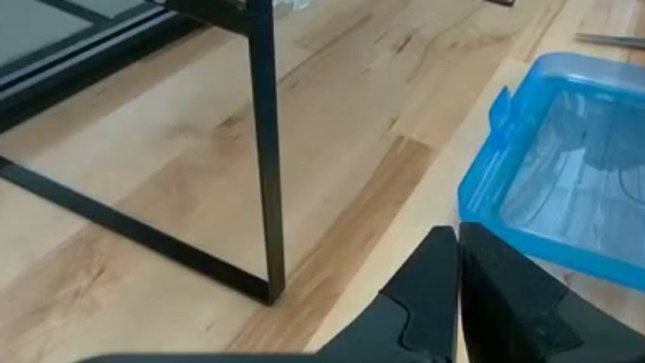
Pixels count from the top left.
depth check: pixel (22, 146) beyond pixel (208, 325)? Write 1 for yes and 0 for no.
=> 1
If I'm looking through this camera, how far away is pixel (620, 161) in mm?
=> 343 mm.
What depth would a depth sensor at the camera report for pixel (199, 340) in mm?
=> 251 mm.
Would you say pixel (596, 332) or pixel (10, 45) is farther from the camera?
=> Pixel (10, 45).
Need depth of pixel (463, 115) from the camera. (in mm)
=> 379 mm.
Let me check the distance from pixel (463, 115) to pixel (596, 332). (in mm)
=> 333 mm.
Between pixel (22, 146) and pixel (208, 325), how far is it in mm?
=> 173 mm.
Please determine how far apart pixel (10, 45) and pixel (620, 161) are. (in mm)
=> 427 mm.
